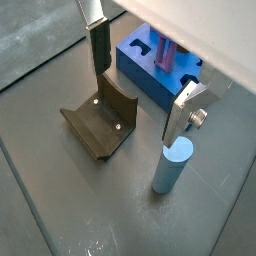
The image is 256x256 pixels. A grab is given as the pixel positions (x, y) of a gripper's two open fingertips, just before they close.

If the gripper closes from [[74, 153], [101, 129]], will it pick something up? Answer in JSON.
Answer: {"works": true}

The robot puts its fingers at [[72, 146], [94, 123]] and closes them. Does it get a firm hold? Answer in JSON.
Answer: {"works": true}

